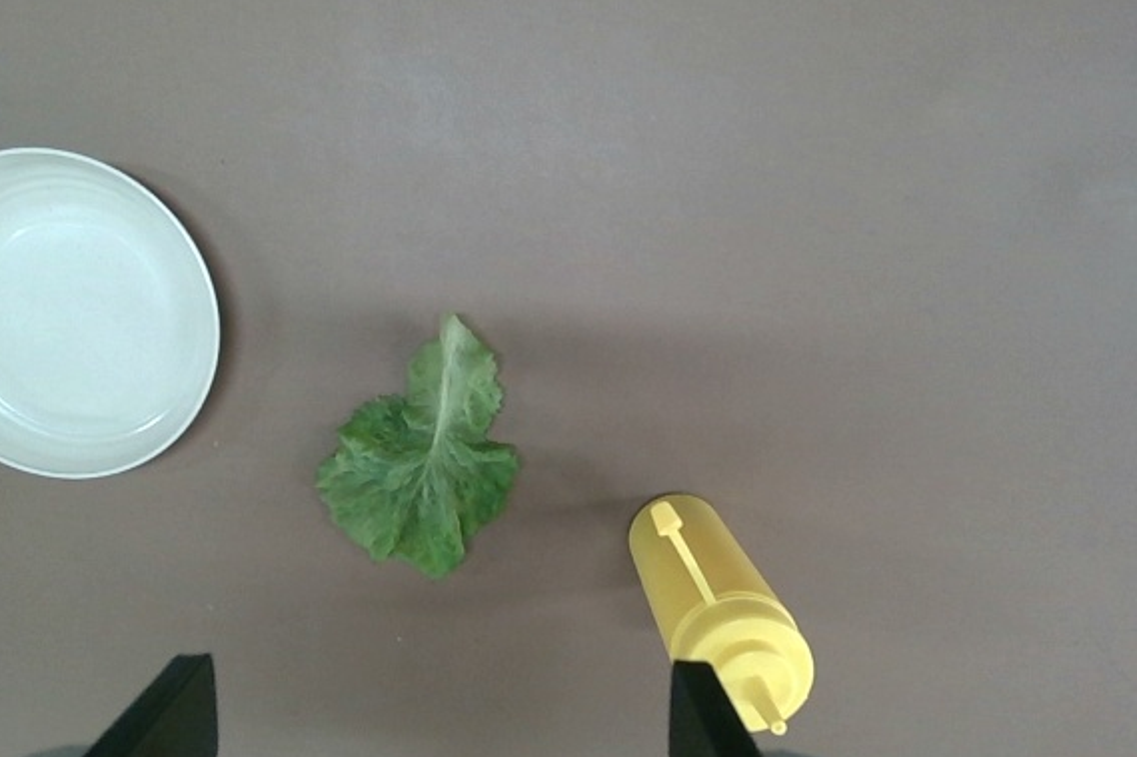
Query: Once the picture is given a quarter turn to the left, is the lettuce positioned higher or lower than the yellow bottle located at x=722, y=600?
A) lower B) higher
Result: A
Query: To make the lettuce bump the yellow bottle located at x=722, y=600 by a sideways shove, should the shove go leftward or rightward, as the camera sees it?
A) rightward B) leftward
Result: A
